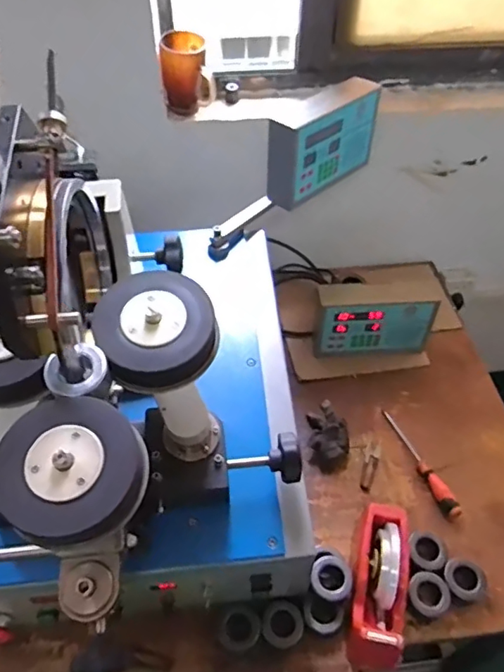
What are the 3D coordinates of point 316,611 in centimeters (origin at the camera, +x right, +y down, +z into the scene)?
(9.2, 39.1, 75.6)

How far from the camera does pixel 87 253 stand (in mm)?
692

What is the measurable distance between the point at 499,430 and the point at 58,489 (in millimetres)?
802

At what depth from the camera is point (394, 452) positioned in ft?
3.108

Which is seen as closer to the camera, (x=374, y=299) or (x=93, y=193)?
(x=93, y=193)

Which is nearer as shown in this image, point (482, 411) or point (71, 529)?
point (71, 529)

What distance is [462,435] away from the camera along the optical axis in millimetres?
964

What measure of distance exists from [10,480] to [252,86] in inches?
32.12

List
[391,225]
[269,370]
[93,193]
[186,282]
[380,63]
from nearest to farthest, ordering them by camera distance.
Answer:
[186,282]
[93,193]
[269,370]
[380,63]
[391,225]

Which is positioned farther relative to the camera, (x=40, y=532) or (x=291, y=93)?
(x=291, y=93)

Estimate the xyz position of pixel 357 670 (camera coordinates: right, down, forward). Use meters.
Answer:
(0.147, 0.464, 0.737)

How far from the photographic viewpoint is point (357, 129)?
0.913 meters

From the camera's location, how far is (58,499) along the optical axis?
0.475 m

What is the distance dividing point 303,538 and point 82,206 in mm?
505

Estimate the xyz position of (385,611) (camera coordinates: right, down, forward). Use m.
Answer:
(0.181, 0.374, 0.721)

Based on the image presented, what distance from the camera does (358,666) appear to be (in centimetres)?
73.5

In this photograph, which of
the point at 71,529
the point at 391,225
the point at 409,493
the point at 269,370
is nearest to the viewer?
the point at 71,529

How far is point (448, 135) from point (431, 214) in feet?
0.613

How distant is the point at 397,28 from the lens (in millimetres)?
963

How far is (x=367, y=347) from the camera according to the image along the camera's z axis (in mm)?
1054

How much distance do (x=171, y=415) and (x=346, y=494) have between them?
413 mm

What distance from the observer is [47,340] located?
516 millimetres

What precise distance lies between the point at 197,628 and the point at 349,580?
227 mm
